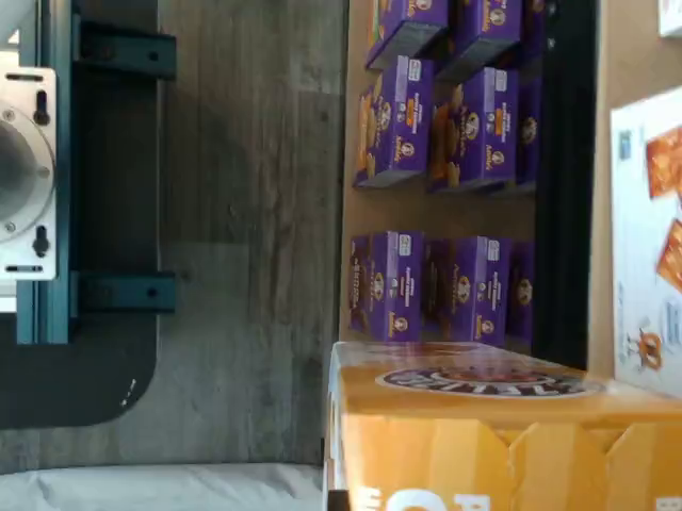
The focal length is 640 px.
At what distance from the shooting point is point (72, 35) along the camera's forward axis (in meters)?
0.59

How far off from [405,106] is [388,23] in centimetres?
14.8

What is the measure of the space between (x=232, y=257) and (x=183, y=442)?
29.6 centimetres

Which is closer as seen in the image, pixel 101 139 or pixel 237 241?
pixel 101 139

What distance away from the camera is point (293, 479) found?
980mm

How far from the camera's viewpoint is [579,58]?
36.9 cm

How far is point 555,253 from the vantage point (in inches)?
15.09

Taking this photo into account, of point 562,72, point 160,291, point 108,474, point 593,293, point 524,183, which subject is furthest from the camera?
point 108,474

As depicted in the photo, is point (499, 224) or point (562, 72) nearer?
point (562, 72)

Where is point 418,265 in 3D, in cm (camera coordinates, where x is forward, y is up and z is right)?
(79.4, 0.2, 8.5)

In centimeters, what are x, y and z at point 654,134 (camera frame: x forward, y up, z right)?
(30.9, 6.3, 14.5)

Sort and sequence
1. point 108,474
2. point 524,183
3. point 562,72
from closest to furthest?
point 562,72 < point 524,183 < point 108,474

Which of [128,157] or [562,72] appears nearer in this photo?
[562,72]

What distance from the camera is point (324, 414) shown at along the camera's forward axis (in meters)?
1.05

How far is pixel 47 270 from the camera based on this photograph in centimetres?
58.1

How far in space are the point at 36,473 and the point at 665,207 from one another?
3.087 feet

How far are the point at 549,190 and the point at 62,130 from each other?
0.43 meters

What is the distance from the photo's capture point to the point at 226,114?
101.3 cm

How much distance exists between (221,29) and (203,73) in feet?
0.25

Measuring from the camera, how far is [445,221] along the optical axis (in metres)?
1.01

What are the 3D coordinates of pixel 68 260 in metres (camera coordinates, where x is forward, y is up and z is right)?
(0.592, 0.006, -0.258)

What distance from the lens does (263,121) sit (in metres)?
1.03

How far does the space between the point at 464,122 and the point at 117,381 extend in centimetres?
54.6
